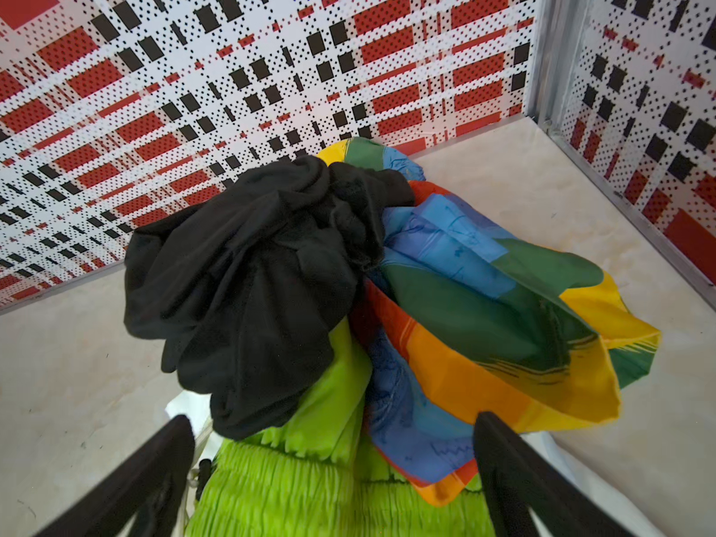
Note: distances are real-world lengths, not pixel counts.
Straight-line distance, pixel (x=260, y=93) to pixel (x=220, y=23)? Just about 86 mm.
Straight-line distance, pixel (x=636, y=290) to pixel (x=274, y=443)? Just about 326 mm.
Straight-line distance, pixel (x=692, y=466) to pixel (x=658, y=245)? Just about 216 mm.
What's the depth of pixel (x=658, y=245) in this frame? Somewhere near 346 mm.
